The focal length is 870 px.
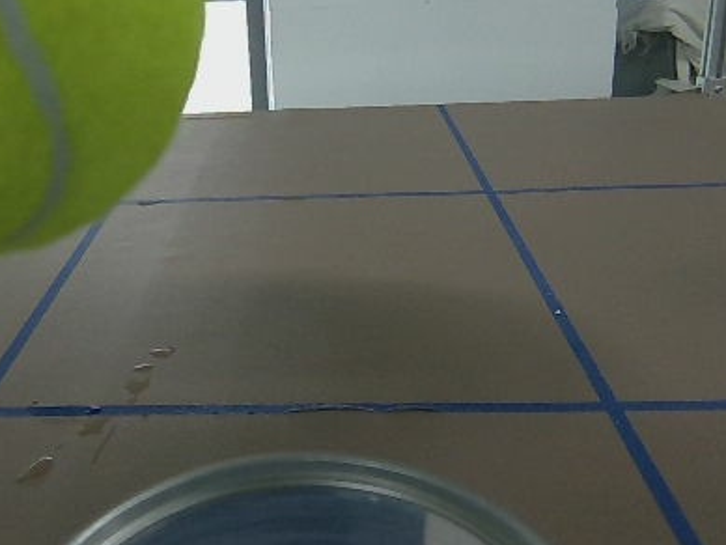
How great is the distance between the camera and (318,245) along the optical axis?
0.787 metres

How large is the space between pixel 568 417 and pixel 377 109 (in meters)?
0.792

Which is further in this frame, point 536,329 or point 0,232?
point 536,329

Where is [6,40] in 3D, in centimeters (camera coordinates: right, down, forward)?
(-4.1, -2.7, 9.6)

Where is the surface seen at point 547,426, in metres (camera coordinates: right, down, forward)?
(0.108, 0.091, 0.534)

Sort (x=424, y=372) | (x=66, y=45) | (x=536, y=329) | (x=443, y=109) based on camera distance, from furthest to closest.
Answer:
(x=443, y=109)
(x=536, y=329)
(x=424, y=372)
(x=66, y=45)

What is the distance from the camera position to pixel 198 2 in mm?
121

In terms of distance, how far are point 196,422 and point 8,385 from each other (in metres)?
0.142

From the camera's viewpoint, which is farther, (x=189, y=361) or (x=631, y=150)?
(x=631, y=150)

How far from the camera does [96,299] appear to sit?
0.685 m

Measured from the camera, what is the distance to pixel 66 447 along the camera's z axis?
505 millimetres

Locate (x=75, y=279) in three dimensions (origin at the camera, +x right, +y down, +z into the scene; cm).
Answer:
(-24.6, 0.6, 72.3)

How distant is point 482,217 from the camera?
850 millimetres

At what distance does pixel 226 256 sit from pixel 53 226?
0.652 m

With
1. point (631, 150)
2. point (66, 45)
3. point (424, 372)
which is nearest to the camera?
point (66, 45)

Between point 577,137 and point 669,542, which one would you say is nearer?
point 669,542

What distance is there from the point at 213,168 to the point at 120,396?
49.1 cm

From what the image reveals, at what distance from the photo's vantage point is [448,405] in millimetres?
553

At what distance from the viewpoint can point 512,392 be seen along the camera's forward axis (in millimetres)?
566

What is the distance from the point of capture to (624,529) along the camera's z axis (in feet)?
1.484

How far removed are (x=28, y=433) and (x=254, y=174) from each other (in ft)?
1.689

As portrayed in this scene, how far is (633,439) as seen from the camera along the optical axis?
52.2 cm

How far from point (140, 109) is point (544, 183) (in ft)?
2.818
